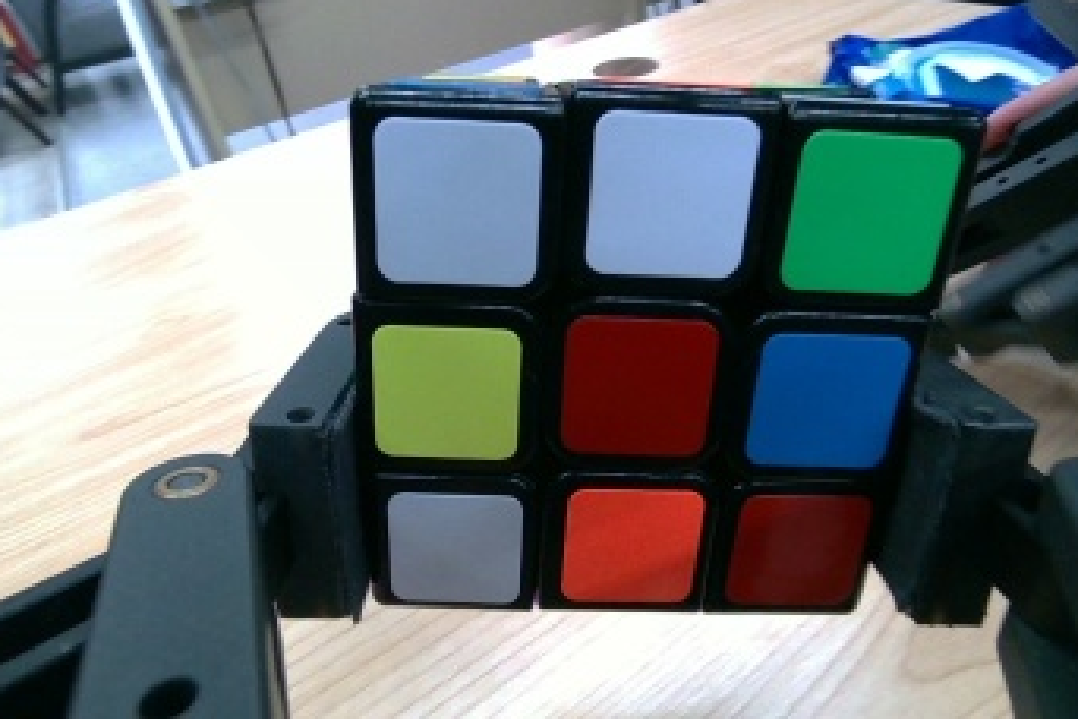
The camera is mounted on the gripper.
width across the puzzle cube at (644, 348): 0.06 m
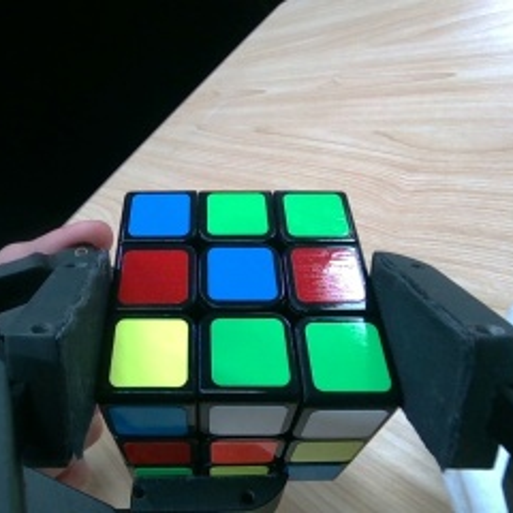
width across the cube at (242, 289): 0.05 m
